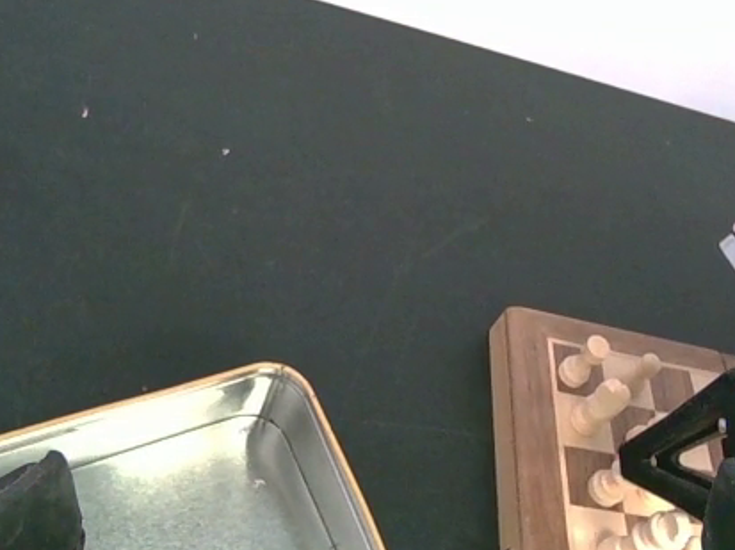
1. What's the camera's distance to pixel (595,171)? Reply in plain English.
The estimated depth of pixel (595,171) from the camera is 53.6 cm.
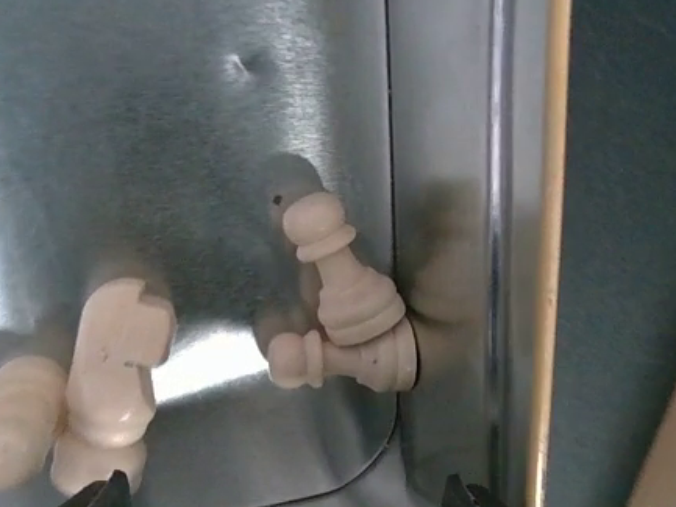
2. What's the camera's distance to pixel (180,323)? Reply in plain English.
The estimated depth of pixel (180,323) from the camera is 11.7 cm.
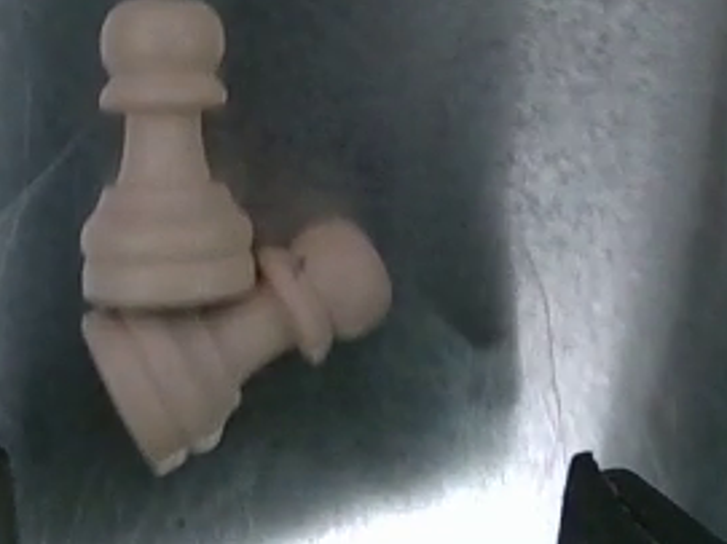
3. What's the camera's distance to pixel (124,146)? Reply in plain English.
The estimated depth of pixel (124,146) from the camera is 9.6 cm.
